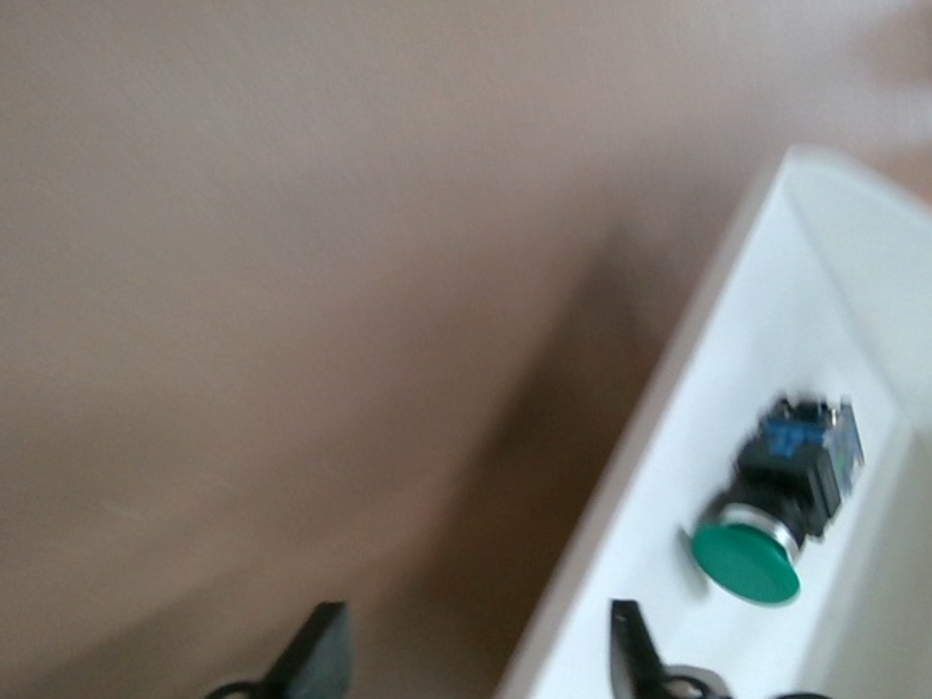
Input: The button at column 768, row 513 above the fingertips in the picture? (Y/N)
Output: Y.
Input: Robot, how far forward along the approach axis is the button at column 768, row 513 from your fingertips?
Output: Approx. 7.1 centimetres.
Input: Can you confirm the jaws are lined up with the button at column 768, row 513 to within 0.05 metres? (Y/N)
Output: N
